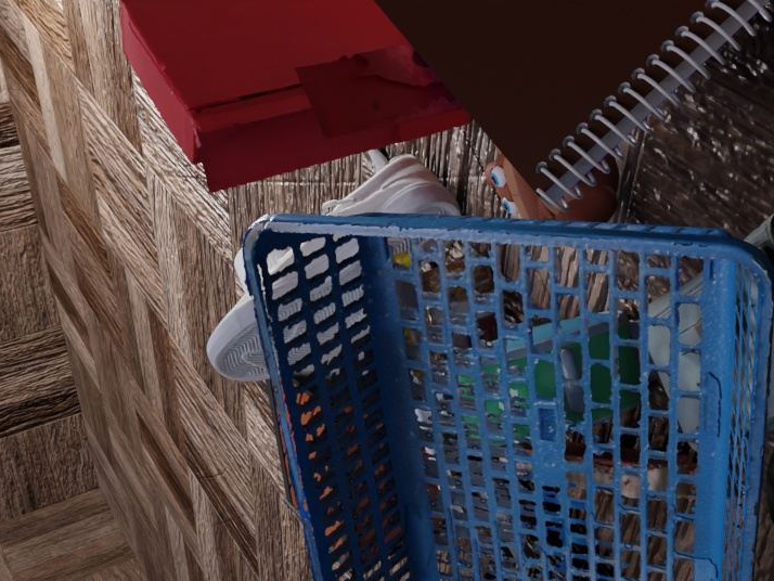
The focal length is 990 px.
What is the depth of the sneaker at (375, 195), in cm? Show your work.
Opposite edges: (207, 357), (427, 168)
Physical size across the view ≈ 24.1 cm
Size in the image = √((427 - 207)² + (357 - 168)²) = 290 px
Depth = focal length × physical size / size in the image = 990 × 24.1 / 290 = 82.3 cm
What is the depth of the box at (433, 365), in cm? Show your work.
Opposite edges: (406, 242), (448, 541)
Physical size across the view ≈ 23.5 cm
Size in the image = √((448 - 406)² + (541 - 242)²) = 302 px
Depth = focal length × physical size / size in the image = 990 × 23.5 / 302 = 77.0 cm
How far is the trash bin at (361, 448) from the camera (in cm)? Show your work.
Opposite edges: (365, 317), (365, 580)
Physical size across the view ≈ 24.3 cm
Size in the image = 580 - 317 = 263 px
Depth = focal length × physical size / size in the image = 990 × 24.3 / 263 = 91.5 cm
